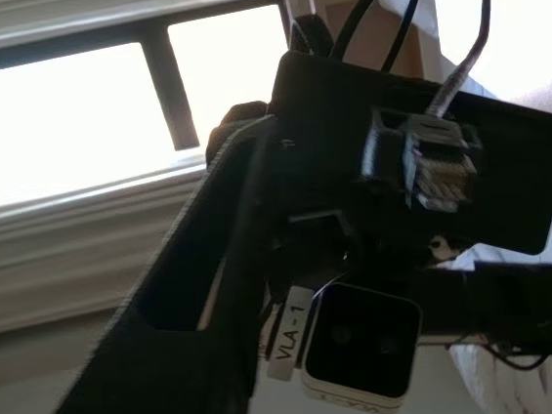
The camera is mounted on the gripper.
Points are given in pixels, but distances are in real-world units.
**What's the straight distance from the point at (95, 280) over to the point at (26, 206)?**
0.45 m or so.

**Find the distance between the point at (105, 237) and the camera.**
The point at (105, 237) sits about 3.00 m away.

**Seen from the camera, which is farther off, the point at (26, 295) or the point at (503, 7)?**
Farther: the point at (26, 295)

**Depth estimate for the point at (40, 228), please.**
It's roughly 2.96 m from the lens.

